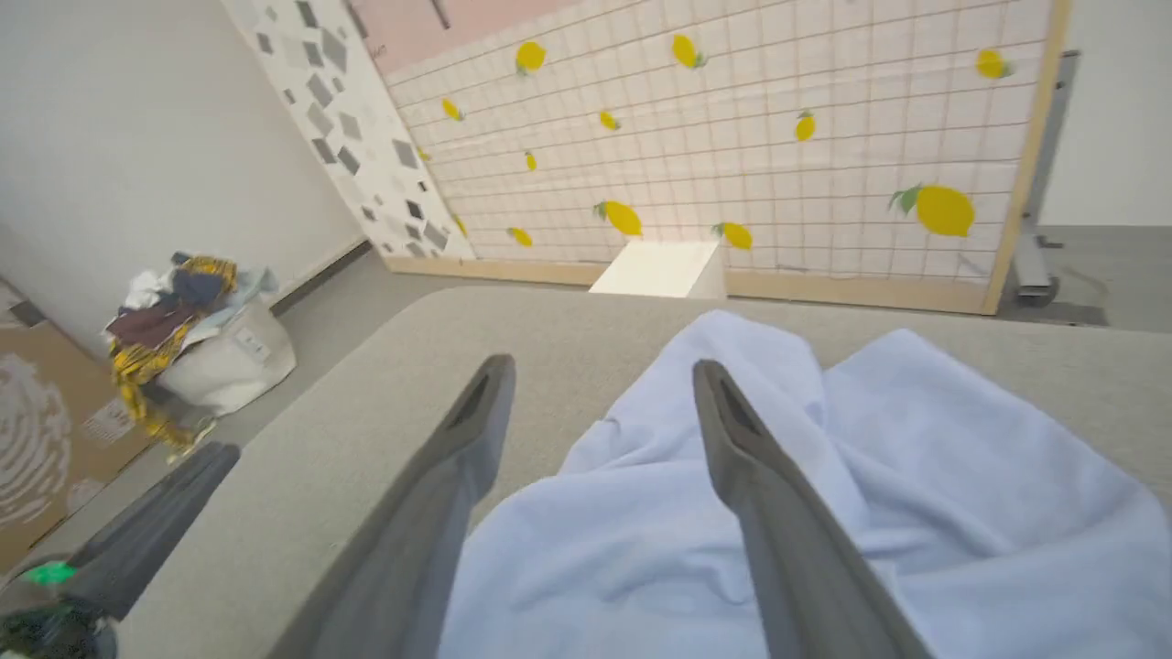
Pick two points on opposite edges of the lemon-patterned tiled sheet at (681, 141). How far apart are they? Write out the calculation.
True size: about 125.4 cm
Opposite edges: (416, 141), (1024, 141)
Apparent size = 1024 - 416 = 608 px
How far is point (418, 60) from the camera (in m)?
1.031
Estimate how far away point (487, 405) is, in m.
0.088
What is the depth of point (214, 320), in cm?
130.2
